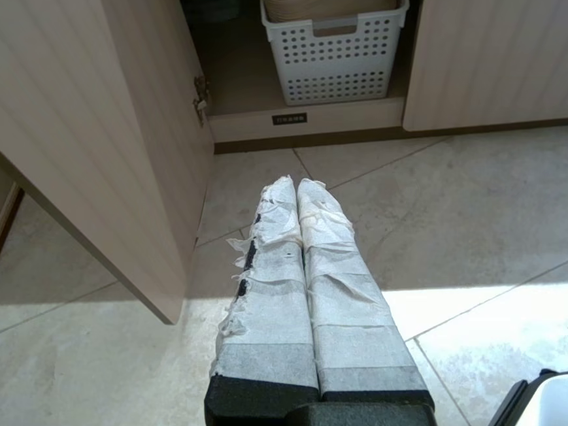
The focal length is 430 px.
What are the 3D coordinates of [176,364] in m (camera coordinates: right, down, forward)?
(-0.191, 0.266, 0.729)

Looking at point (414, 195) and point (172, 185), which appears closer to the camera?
point (172, 185)

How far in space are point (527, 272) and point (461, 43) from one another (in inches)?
16.07

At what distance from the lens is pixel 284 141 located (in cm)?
96.4

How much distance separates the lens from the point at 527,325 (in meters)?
0.706

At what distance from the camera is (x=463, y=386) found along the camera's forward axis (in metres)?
0.666

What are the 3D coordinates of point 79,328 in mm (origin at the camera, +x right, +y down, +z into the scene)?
(-392, 220, 780)

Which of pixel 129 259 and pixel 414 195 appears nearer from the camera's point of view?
pixel 129 259

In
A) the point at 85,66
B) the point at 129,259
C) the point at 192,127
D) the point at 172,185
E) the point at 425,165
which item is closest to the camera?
the point at 85,66

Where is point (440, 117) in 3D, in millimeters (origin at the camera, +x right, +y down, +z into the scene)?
(310, -192, 865)

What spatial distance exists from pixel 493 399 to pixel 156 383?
21.31 inches

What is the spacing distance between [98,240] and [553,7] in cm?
74.2

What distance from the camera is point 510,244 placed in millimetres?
787

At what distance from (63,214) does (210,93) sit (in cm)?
62.9

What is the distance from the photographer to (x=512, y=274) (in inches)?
29.78

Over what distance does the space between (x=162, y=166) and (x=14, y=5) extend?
1.030 feet

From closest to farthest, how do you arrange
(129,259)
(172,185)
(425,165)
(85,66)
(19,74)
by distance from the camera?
1. (19,74)
2. (85,66)
3. (129,259)
4. (172,185)
5. (425,165)

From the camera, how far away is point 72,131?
44.2 cm

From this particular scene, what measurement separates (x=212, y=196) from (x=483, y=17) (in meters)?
0.594

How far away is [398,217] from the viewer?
0.845 metres

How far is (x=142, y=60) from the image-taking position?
0.593 meters

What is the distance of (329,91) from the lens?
0.906m

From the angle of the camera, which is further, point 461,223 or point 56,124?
point 461,223
